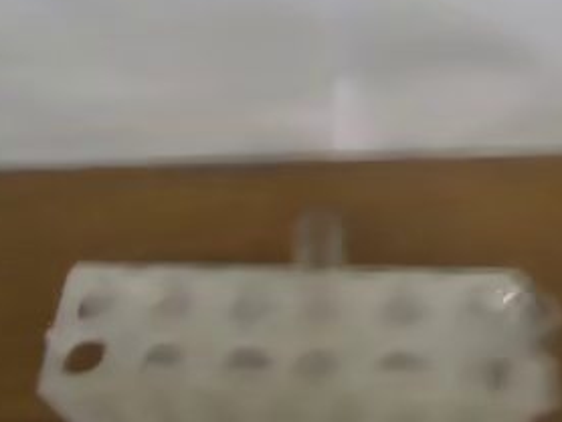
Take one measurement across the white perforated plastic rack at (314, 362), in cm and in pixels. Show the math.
Physical size ≈ 18.1 cm
Opposite edges: (49, 332), (544, 351)
Size in pixels = √((544 − 49)² + (351 − 332)²) = 495 px
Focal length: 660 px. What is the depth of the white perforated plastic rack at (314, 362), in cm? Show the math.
Distance from the camera = focal length × physical size ÷ size in pixels = 660 × 18.1 ÷ 495 = 24.1 cm
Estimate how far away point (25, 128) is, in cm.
39.6
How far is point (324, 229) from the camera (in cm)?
37.8
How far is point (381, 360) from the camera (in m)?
0.23
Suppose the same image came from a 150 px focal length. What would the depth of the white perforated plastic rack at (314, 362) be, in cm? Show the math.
Distance from the camera = focal length × physical size ÷ size in pixels = 150 × 18.1 ÷ 495 = 5.5 cm
